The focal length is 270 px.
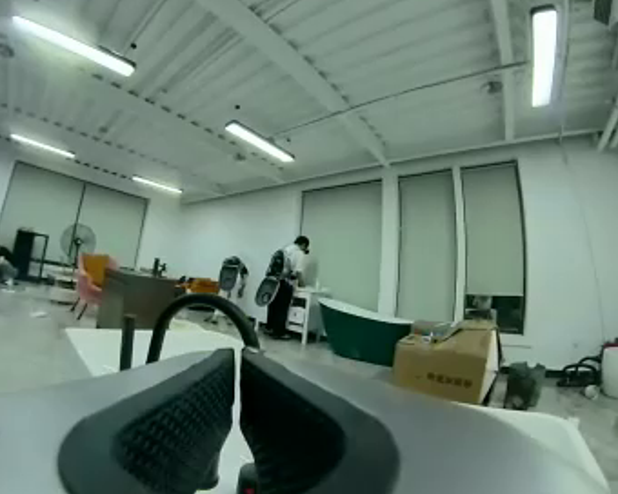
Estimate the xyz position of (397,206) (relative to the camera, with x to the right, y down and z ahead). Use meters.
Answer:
(1.338, -0.591, 4.179)

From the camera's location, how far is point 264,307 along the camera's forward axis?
4.35 metres

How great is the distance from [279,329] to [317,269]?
1.18 meters

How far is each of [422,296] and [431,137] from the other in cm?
218.0

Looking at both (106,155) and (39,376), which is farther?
(106,155)

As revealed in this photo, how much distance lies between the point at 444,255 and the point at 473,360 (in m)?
2.01

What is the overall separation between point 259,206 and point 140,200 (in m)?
2.64

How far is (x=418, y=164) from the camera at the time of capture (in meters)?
4.09

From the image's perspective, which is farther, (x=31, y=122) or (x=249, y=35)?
(x=31, y=122)

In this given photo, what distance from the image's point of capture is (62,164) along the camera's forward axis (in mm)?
4178

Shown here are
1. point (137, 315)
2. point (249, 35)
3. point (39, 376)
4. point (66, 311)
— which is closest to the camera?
point (39, 376)

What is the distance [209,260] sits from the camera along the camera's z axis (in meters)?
5.41

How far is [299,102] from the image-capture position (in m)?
2.99

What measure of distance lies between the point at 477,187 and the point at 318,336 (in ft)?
10.39

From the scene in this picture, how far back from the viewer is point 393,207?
13.786 ft

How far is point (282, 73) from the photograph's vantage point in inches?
97.45

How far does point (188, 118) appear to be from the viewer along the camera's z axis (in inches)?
128.73

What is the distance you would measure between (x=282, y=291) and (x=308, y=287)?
1.452 feet

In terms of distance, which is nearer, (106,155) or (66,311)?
(66,311)

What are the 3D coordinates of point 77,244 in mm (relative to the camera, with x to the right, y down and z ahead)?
(-4733, 80, 4432)

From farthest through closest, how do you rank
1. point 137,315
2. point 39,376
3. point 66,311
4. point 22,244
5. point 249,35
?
1. point 22,244
2. point 66,311
3. point 137,315
4. point 249,35
5. point 39,376

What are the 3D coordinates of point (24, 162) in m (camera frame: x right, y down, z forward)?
(-5.806, -1.624, 3.594)

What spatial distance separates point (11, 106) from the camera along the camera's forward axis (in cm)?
232.9
